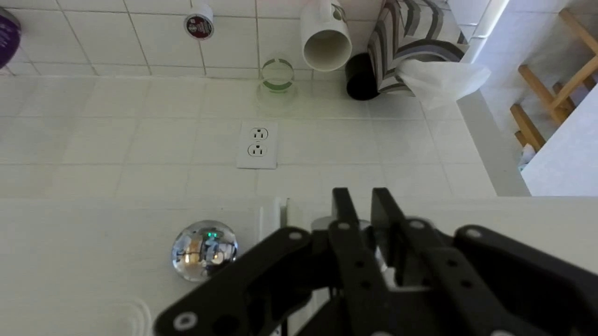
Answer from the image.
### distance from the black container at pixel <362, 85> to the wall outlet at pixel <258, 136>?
22.7 cm

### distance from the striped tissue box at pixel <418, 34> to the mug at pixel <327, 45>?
15.2 cm

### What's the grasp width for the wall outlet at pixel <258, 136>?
7.0 cm

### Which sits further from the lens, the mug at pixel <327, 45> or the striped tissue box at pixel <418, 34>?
the mug

